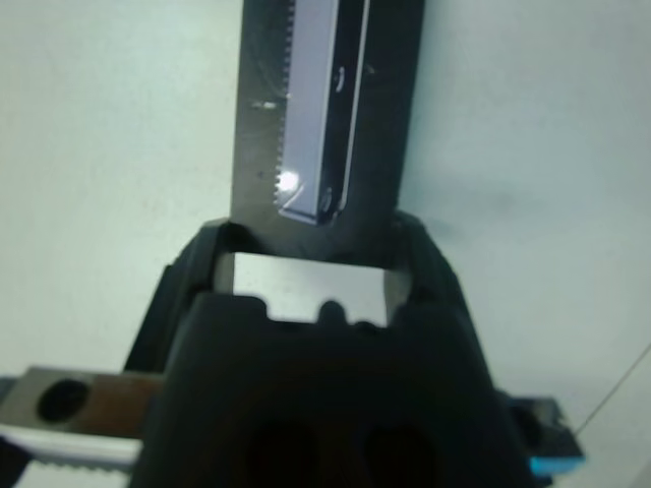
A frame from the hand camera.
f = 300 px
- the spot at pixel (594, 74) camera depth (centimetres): 11.1
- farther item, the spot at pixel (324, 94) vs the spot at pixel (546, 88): spot at pixel (546, 88)
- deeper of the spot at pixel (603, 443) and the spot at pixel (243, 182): spot at pixel (603, 443)
